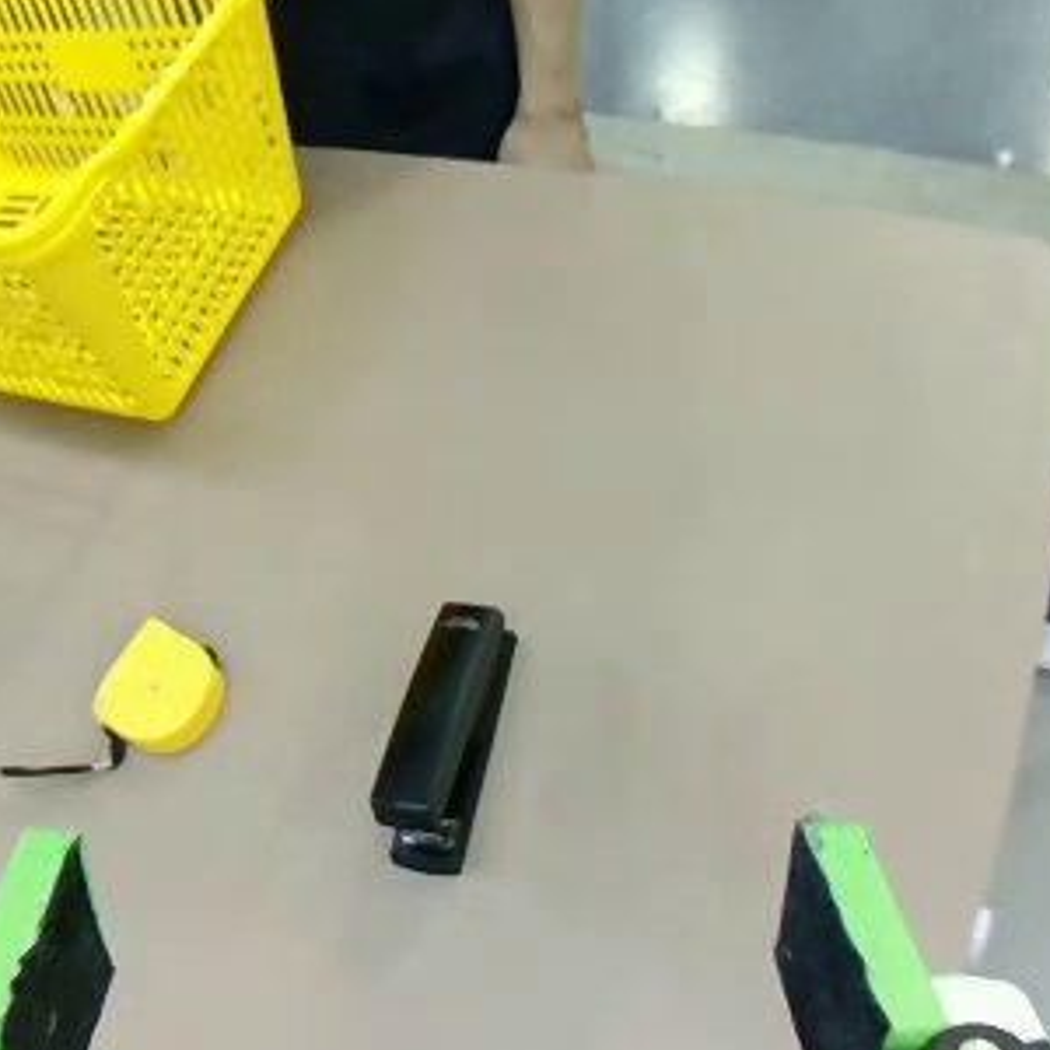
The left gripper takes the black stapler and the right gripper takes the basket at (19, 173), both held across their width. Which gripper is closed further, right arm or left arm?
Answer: Left arm.
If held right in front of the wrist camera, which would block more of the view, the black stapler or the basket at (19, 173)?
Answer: The basket.
